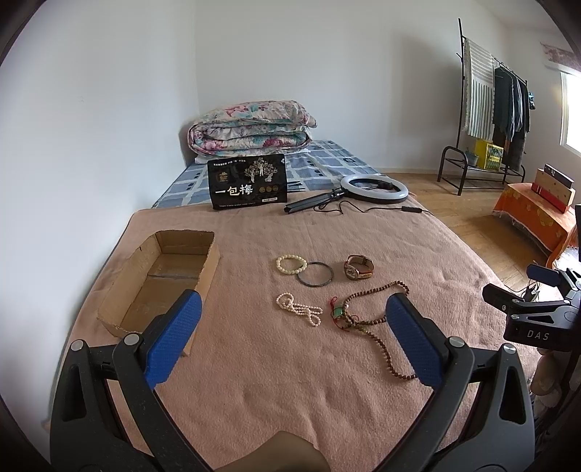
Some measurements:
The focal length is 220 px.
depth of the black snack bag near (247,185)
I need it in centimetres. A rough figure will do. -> 66 cm.
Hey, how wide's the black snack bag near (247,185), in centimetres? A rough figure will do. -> 15 cm.
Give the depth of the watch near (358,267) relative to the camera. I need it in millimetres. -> 442 mm.
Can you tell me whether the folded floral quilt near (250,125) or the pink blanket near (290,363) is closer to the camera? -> The pink blanket.
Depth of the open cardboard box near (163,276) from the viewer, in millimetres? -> 413 mm.
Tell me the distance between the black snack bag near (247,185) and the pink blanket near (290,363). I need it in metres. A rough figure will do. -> 0.51 m.
